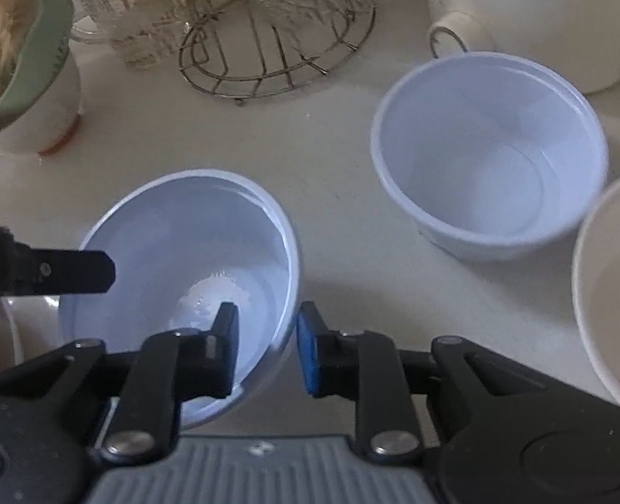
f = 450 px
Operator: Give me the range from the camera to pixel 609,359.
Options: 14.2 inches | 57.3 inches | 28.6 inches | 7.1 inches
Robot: 7.1 inches
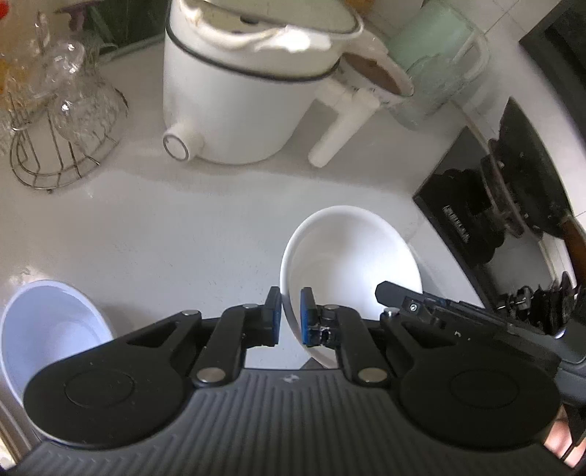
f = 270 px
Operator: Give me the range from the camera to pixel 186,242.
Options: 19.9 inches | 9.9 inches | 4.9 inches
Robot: 9.9 inches
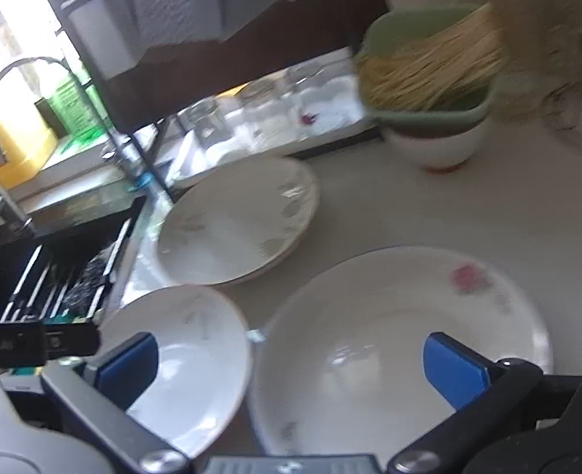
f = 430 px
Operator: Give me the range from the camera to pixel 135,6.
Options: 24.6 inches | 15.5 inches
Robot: 15.5 inches
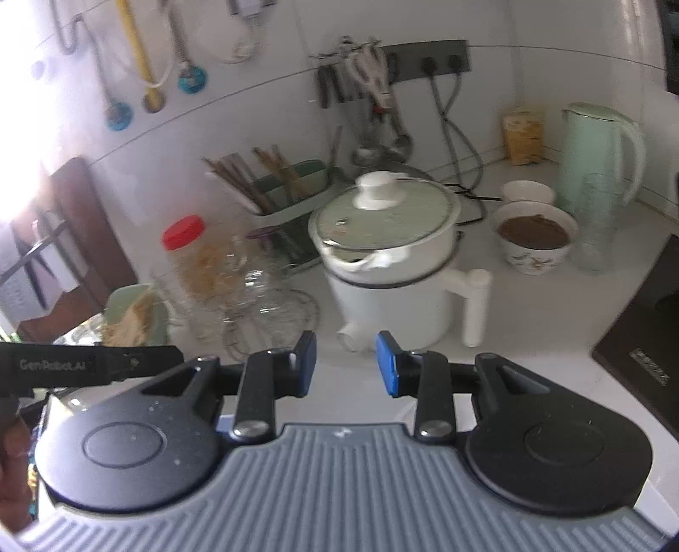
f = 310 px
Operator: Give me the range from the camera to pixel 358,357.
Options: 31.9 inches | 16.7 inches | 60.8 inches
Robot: 16.7 inches
